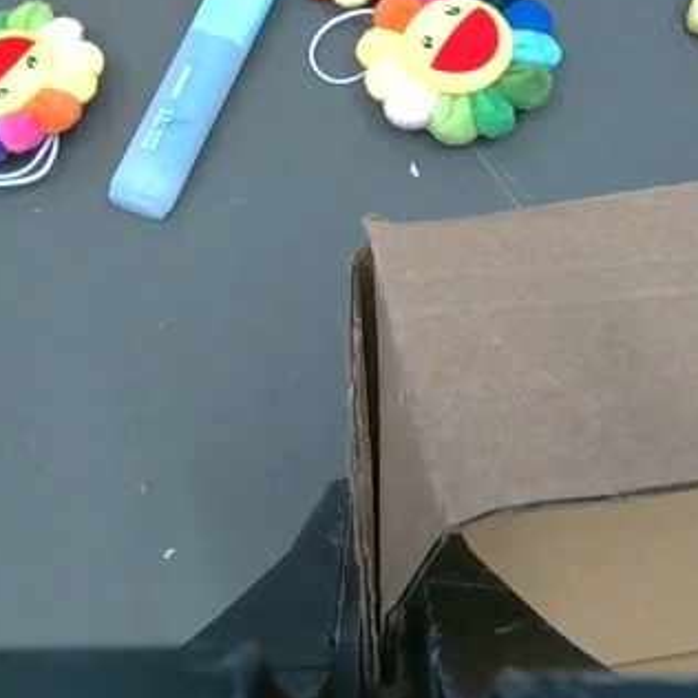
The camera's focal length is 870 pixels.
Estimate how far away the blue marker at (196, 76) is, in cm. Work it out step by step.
True span ≈ 2.2 cm
Endpoints: (171, 64), (227, 92)
Apparent span = sqrt((227 - 171)^2 + (92 - 64)^2) = 63 px
Distance = focal length * true span / apparent span = 870 * 2.2 / 63 = 30.4 cm
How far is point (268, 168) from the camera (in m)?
0.317
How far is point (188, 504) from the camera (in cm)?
27.9
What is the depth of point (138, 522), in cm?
27.7
